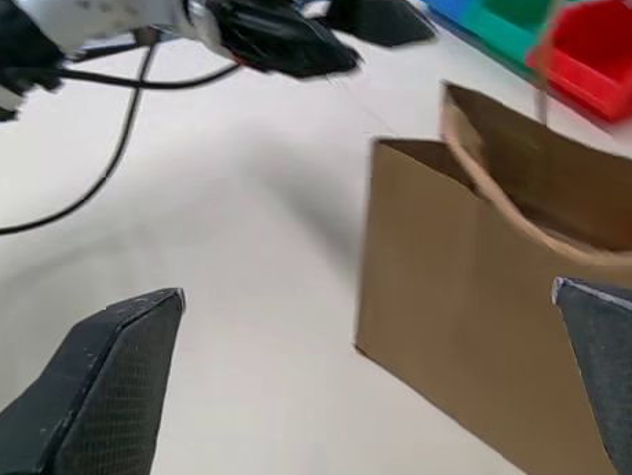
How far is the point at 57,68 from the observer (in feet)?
1.061

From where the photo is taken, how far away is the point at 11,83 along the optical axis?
0.315 m

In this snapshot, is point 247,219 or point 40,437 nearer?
point 40,437

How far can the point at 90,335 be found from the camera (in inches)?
2.95

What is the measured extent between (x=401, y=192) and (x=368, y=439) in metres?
0.146

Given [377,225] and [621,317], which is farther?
[377,225]

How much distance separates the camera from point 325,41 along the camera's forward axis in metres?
0.246

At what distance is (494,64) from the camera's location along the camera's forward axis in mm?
625

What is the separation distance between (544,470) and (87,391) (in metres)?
0.277

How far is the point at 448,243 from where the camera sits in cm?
24.8

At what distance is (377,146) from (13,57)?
0.216 meters

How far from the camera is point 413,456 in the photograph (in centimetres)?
29.8

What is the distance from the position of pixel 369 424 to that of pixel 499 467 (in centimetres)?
7.3

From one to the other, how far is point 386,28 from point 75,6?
6.86 inches

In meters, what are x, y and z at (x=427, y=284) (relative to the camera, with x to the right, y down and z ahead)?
(0.056, 0.024, 0.275)

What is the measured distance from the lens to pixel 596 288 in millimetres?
92

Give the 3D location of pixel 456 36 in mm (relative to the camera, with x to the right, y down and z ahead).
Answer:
(177, -253, 685)

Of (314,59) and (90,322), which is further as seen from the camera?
(314,59)

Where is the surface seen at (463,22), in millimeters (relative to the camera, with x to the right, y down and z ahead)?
(180, -263, 664)

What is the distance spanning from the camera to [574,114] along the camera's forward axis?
0.537m

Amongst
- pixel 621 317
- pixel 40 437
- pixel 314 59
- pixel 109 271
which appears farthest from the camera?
pixel 109 271

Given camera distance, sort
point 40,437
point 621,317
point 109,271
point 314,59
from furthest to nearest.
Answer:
point 109,271
point 314,59
point 621,317
point 40,437

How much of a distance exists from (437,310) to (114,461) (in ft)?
0.748
